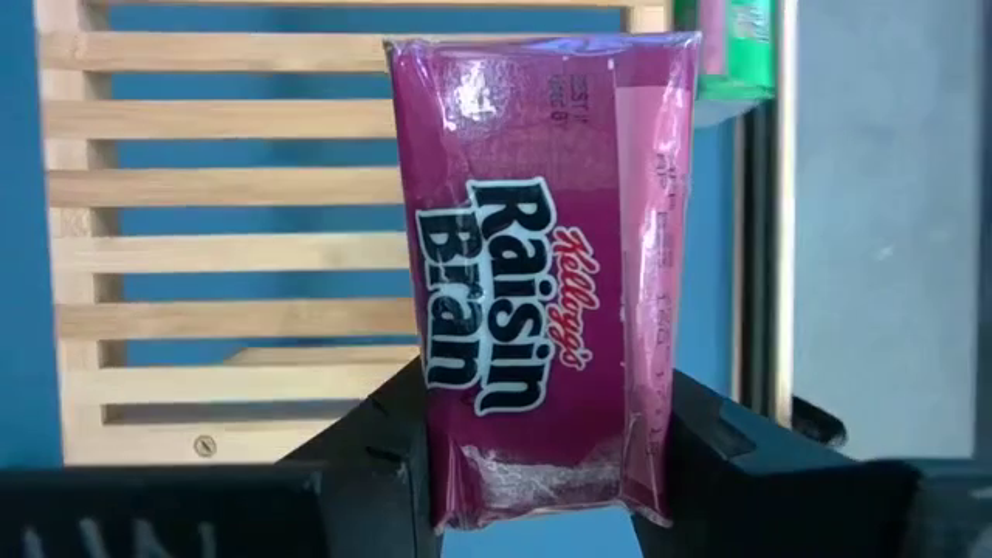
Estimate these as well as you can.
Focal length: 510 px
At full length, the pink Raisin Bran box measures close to 7.0 centimeters.
